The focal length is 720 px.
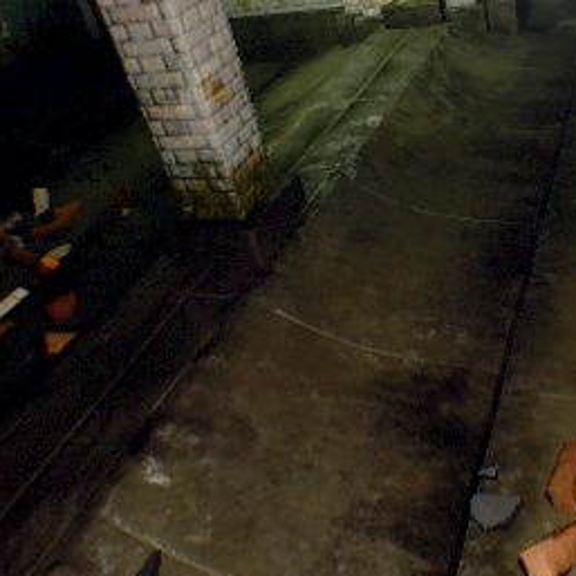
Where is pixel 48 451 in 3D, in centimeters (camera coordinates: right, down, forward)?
(-99, 65, 347)

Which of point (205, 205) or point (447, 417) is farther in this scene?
point (205, 205)

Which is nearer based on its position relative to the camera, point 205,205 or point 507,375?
point 507,375

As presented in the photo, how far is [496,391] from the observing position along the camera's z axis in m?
3.48

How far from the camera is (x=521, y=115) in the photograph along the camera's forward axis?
5.49 m

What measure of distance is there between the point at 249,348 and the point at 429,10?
15.0 ft

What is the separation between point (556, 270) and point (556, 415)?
42.8 inches

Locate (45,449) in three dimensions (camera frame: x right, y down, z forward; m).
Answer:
(-1.00, 0.64, 3.48)

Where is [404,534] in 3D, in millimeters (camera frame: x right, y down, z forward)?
(482, 927, 3008)

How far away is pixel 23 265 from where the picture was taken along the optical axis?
5.94 meters

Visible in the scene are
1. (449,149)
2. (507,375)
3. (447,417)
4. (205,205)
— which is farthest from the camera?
(449,149)

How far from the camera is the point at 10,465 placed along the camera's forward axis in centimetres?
347

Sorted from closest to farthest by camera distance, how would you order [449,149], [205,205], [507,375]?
[507,375], [205,205], [449,149]

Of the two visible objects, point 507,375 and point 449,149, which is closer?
point 507,375

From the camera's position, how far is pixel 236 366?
12.0 ft

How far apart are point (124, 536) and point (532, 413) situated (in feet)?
5.92

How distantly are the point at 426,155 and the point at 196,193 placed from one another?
1835 mm

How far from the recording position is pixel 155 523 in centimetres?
312

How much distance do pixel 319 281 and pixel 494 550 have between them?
1670 millimetres

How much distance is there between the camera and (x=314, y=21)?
801 centimetres

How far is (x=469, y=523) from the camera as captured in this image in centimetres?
311

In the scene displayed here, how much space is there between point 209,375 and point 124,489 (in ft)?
2.04

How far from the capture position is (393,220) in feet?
14.9
